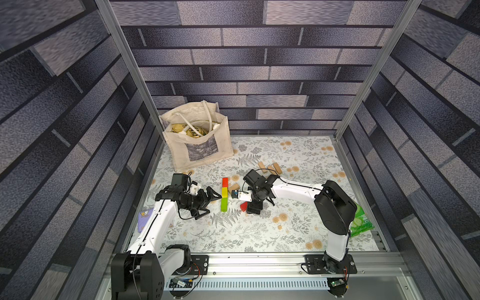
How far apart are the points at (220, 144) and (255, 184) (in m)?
0.369
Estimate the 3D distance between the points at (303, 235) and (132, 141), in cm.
94.6
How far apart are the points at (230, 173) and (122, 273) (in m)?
0.700
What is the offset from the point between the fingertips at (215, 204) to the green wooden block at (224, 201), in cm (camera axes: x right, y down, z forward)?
2.9, 2.0, 11.4
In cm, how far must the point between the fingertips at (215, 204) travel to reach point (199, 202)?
10.3
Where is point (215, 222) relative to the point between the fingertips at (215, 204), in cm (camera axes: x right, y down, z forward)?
-0.7, 10.4, 6.5
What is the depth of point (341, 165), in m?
1.084
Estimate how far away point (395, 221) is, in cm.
80.8
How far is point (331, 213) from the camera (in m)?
0.483
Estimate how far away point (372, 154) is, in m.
0.943
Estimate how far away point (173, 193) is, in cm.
58.8
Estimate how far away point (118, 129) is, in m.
0.812
